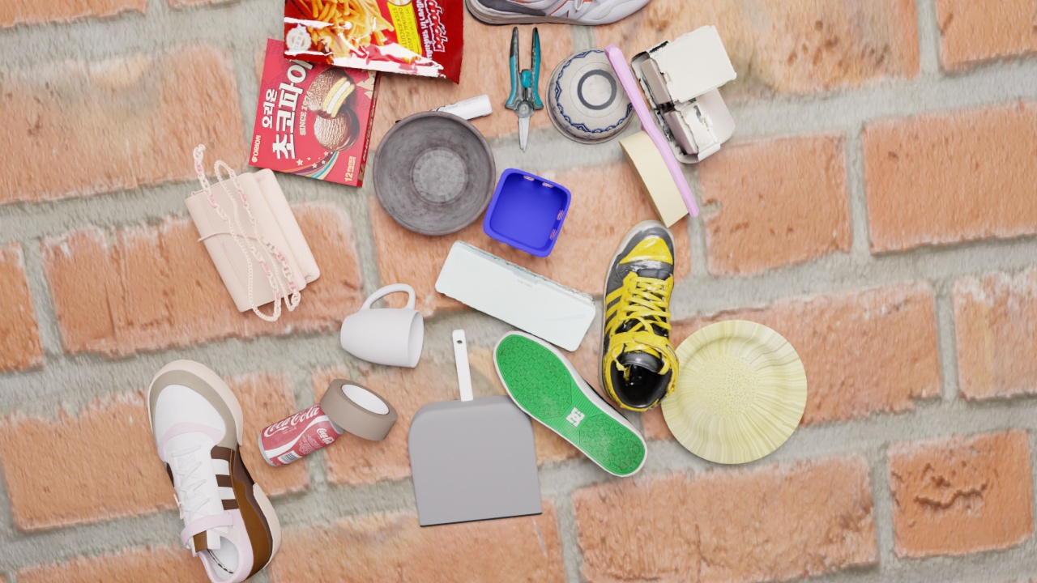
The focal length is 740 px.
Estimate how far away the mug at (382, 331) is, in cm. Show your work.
Opposite edges: (391, 284), (391, 366)
True span: about 10.3 cm
Span in pixels = 366 - 284 = 82 px
Distance from the camera = focal length * true span / span in pixels = 740 * 10.3 / 82 = 93.0 cm
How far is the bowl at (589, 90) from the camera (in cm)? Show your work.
Opposite edges: (564, 59), (606, 141)
True span: about 11.2 cm
Span in pixels = sqrt((606 - 564)^2 + (141 - 59)^2) = 92 px
Distance from the camera = focal length * true span / span in pixels = 740 * 11.2 / 92 = 90.1 cm
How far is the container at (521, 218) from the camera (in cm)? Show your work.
Opposite edges: (491, 198), (562, 226)
True span: about 9.1 cm
Span in pixels = sqrt((562 - 491)^2 + (226 - 198)^2) = 76 px
Distance from the camera = focal length * true span / span in pixels = 740 * 9.1 / 76 = 88.6 cm
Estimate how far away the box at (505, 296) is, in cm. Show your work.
Opposite edges: (443, 262), (589, 327)
True span: about 19.9 cm
Span in pixels = sqrt((589 - 443)^2 + (327 - 262)^2) = 160 px
Distance from the camera = focal length * true span / span in pixels = 740 * 19.9 / 160 = 92.0 cm
